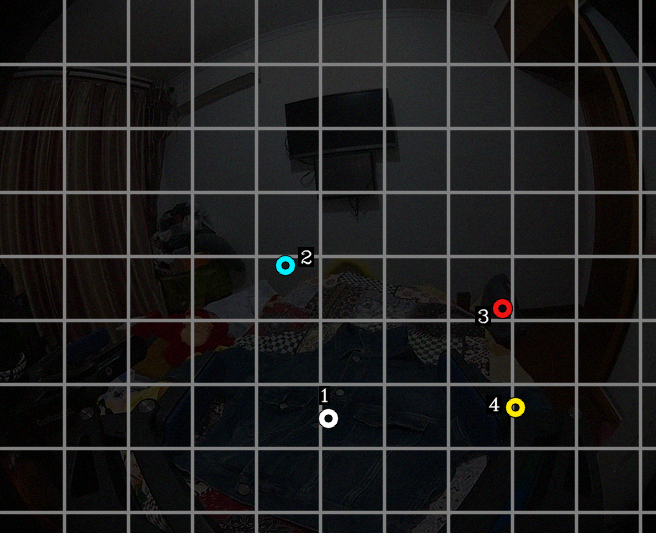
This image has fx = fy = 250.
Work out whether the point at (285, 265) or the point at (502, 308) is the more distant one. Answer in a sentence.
In terms of distance to the camera, between the point at (285, 265) and the point at (502, 308) the larger belongs to the point at (285, 265).
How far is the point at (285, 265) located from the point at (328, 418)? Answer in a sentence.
A straight line from the point at (285, 265) to the point at (328, 418) would be 5.4 feet long.
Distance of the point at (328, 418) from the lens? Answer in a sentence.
In camera coordinates, the point at (328, 418) has a depth of 1.4 feet.
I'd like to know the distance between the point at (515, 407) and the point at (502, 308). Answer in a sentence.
The vector from the point at (515, 407) to the point at (502, 308) has a length of 5.7 feet.
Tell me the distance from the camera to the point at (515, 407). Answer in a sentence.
Looking through the camera, the point at (515, 407) is about 0.2 feet away.
